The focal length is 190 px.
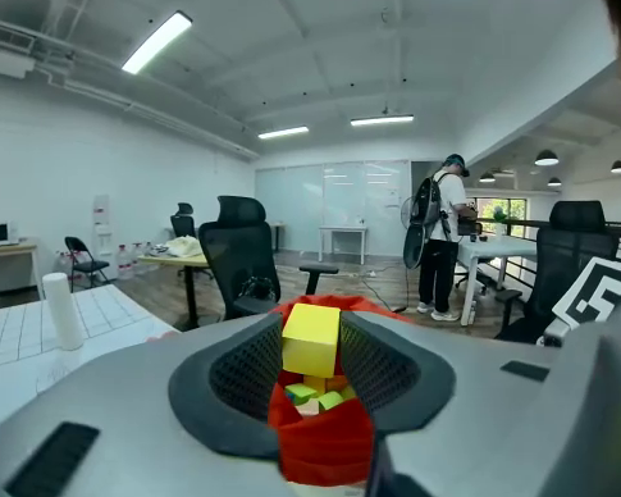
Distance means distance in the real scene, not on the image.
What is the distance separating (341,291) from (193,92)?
5.006 m

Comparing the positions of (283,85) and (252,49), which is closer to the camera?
(252,49)

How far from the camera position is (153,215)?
9.877 feet

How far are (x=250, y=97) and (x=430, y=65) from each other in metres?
3.917

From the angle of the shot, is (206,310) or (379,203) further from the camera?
(379,203)

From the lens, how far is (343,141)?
4.551m

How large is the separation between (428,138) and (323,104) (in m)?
2.740

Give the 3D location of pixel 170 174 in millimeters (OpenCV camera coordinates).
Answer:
(-2865, -1416, 3236)

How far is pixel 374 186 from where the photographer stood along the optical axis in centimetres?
441.4

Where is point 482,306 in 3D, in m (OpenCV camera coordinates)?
(1.989, 0.754, 1.823)

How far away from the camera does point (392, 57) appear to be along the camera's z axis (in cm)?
222.8

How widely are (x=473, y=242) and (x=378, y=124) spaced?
405.4cm

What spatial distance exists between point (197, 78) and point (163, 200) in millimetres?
2577

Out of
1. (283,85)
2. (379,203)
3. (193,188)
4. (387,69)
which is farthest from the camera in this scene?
(379,203)

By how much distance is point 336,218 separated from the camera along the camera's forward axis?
4.796 metres

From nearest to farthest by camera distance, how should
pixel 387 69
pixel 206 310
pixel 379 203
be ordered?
pixel 206 310 < pixel 387 69 < pixel 379 203

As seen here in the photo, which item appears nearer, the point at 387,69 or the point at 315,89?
the point at 387,69

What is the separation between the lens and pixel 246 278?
1.007 metres

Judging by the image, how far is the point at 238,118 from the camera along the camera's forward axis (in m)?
4.301

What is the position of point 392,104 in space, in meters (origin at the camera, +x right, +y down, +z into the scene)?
(1.977, -3.358, 3.589)

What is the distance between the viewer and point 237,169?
5.052 metres

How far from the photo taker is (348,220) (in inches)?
184.66

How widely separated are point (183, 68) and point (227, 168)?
8.775 feet
